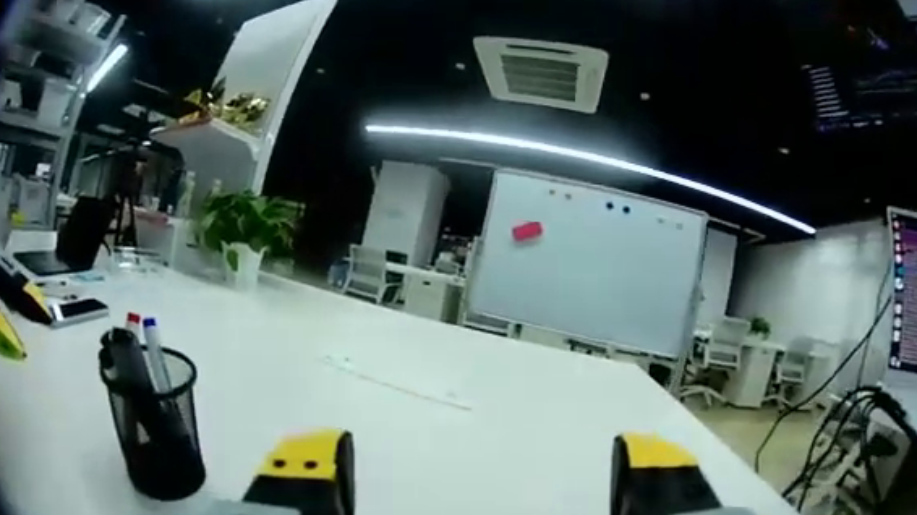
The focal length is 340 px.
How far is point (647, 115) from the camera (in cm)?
279.8
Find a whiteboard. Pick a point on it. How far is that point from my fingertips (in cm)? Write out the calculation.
Where the fingertips would meet: pixel (515, 413), depth ≈ 12.8 cm
Whiteboard: pixel (588, 268), depth ≈ 126.4 cm
Forward = object depth - fingertip depth = 126.4 - 12.8 = 113.6 cm
Right of the fingertips ≈ 37.8 cm
Down from the fingertips ≈ -8.0 cm
Total distance = sqrt(forward^2 + right^2 + down^2) = sqrt(113.6^2 + 37.8^2 + (-8.0)^2) = 120.0 cm
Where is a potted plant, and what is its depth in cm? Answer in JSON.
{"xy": [248, 227], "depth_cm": 83.8}
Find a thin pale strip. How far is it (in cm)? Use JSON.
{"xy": [394, 381], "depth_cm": 52.8}
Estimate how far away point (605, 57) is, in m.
1.87
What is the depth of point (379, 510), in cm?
22.5
